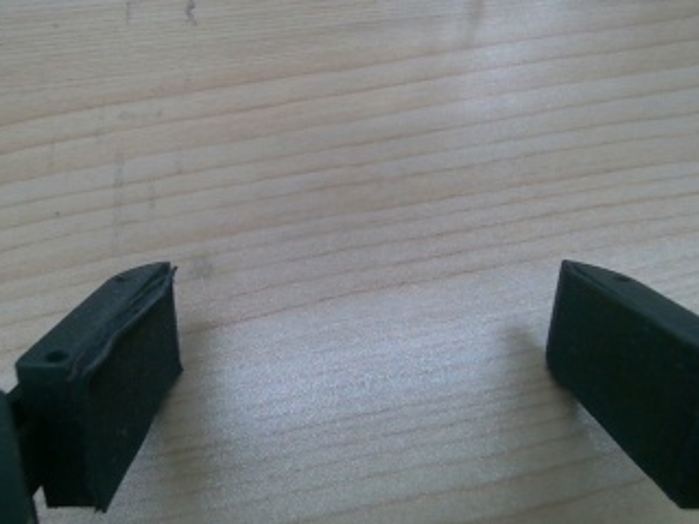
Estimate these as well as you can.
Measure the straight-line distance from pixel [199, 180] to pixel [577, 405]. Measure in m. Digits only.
0.107
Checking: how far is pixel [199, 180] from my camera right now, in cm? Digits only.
12.7
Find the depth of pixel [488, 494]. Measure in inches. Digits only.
3.8
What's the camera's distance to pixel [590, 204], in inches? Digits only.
5.1
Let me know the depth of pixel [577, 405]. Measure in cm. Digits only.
10.7
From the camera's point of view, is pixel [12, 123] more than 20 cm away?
No
